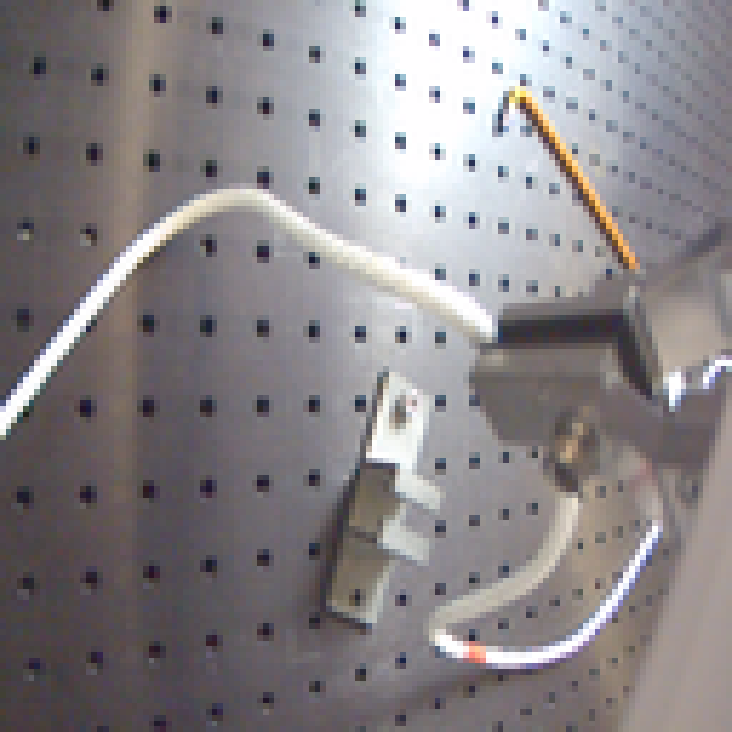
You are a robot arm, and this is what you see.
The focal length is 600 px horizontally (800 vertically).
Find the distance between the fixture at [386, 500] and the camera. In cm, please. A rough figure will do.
From where the picture was taken, the fixture at [386, 500] is about 26 centimetres away.
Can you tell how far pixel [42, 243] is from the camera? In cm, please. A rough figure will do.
The distance from the camera to pixel [42, 243] is 20 centimetres.
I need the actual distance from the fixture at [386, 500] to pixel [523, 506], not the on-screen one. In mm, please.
The Euclidean distance from the fixture at [386, 500] to pixel [523, 506] measures 122 millimetres.
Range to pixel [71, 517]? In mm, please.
Pixel [71, 517] has a depth from the camera of 205 millimetres.
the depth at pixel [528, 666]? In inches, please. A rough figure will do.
Seen from the camera, pixel [528, 666] lies at a depth of 14 inches.
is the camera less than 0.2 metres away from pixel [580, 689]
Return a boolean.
False
